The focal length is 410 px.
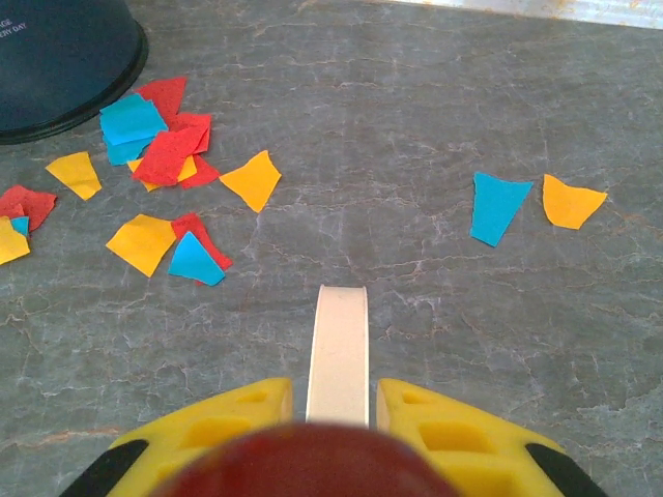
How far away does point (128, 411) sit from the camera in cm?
27.0

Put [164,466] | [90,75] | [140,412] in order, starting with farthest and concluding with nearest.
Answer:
[90,75] > [140,412] > [164,466]

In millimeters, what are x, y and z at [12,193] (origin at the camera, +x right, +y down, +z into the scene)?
(-296, -48, 368)

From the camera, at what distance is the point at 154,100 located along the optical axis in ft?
1.382

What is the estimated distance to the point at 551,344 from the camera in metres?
0.276

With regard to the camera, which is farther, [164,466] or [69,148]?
[69,148]

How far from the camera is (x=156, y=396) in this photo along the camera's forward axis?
0.274m

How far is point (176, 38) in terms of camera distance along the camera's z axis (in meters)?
0.474

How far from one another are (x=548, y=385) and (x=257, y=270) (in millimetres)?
220

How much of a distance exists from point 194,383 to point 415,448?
0.248 meters

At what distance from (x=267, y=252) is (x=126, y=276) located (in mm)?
114

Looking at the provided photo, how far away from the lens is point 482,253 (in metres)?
0.313

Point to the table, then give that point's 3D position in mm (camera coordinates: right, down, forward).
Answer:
[435, 124], at (94, -114, 381)

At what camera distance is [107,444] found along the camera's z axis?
0.857 ft

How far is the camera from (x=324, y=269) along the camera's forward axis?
31.4 centimetres

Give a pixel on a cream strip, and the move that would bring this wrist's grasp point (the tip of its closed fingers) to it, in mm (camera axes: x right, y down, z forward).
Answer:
(340, 342), offset (1, 3, 67)

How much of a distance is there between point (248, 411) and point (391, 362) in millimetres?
214

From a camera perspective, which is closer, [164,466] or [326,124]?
[164,466]

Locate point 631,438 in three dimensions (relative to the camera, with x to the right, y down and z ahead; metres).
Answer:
(0.181, 0.118, 0.245)
